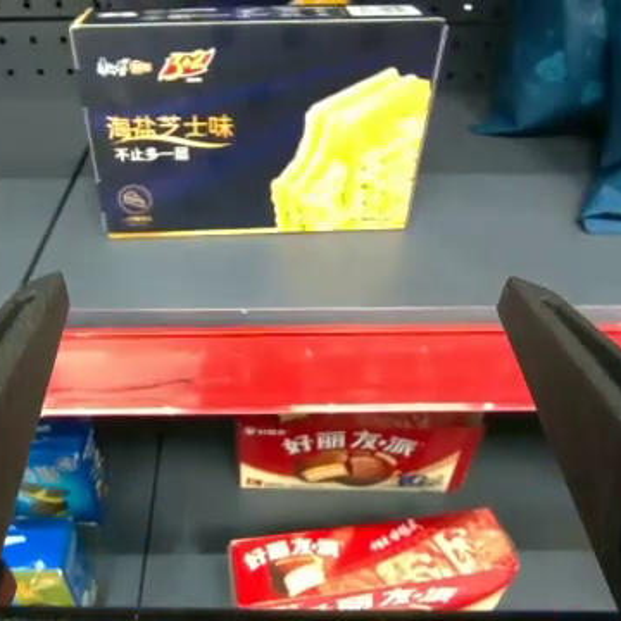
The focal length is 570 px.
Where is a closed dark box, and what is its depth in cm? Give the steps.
Position in the image: (254, 119)
Edge pixels: (86, 124), (430, 115)
Span in the image = sqrt((430 - 86)**2 + (124 - 115)**2) = 344 px
Real span ~ 18.1 cm
Depth = focal length * real span / span in the image = 570 * 18.1 / 344 = 30.0 cm
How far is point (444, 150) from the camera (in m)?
0.408
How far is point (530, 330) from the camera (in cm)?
11.3
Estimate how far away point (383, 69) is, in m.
0.282
